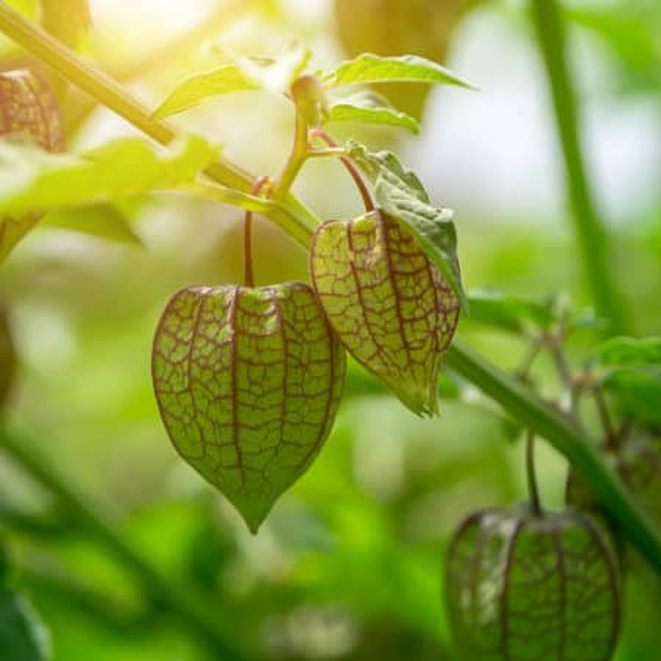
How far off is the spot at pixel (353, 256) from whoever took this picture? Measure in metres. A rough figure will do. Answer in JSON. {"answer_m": 0.27}
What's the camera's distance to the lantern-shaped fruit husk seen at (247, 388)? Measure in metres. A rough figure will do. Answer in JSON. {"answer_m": 0.28}
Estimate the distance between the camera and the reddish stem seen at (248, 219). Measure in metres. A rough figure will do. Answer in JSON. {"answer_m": 0.29}
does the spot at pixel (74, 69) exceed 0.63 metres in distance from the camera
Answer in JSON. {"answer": false}
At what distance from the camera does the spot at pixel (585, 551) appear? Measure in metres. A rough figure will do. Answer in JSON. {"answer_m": 0.31}
